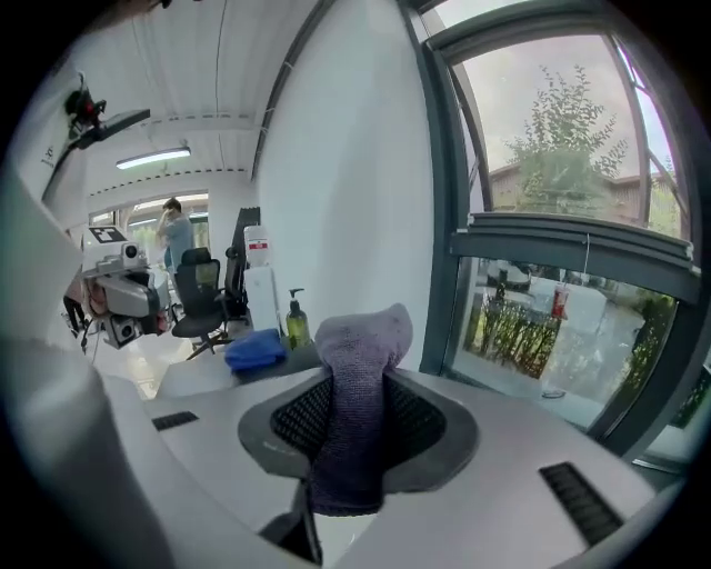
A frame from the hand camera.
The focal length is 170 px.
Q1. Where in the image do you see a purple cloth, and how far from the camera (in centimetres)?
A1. (357, 422), 9.3 cm

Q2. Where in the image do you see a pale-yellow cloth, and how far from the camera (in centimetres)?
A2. not in frame

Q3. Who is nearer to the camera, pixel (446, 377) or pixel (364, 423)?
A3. pixel (364, 423)

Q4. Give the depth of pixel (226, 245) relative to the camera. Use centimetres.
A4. 272.1 cm

